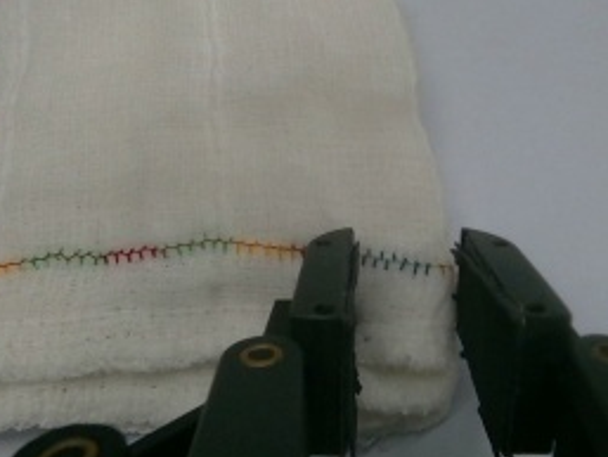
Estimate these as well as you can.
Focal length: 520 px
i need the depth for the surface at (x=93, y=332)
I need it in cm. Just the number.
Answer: 9.4
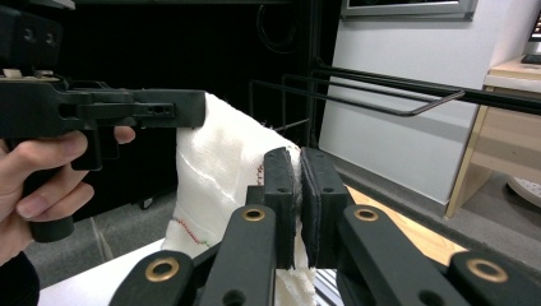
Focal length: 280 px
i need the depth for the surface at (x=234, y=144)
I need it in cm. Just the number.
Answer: 17.4
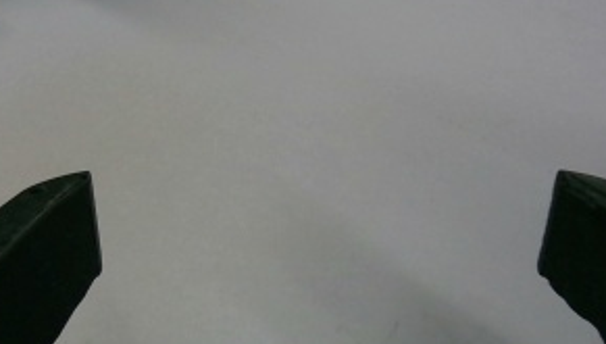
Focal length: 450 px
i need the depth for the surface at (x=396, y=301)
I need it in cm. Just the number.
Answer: 14.8
